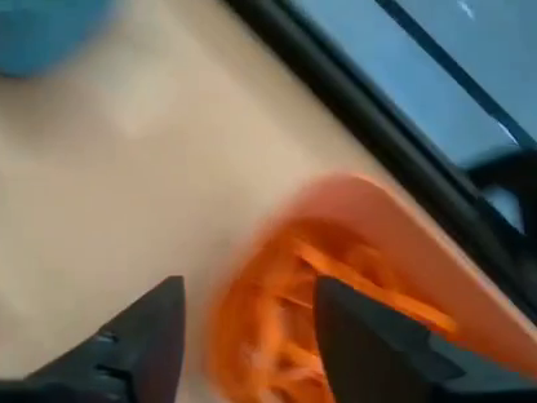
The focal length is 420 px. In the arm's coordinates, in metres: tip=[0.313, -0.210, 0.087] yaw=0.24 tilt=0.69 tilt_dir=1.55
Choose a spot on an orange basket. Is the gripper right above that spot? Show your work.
Orange basket: pixel (429, 258)
Going straight down, the gripper lands at: (187, 330)
Offset right in the picture ~ 0.108 m
Offset up in the picture ~ 0.032 m
Picture right, in the arm's axes = (cos(yaw), sin(yaw)) = (cos(0.24), sin(0.24)) = (0.971, 0.238)
Picture up, in the arm's axes = (-sin(yaw), cos(yaw)) = (-0.238, 0.971)
Move = offset right * picture right + offset up * picture up = 0.108 * (0.971, 0.238) + 0.032 * (-0.238, 0.971) = (0.097, 0.057) m
New position = tip + move = (0.313, -0.210) + (0.097, 0.057) = (0.410, -0.153) m
Distance to move = sqrt(0.097**2 + 0.057**2) = 0.113 m
Lined up (within 0.02 m)? 0.113 >= 0.02, so no
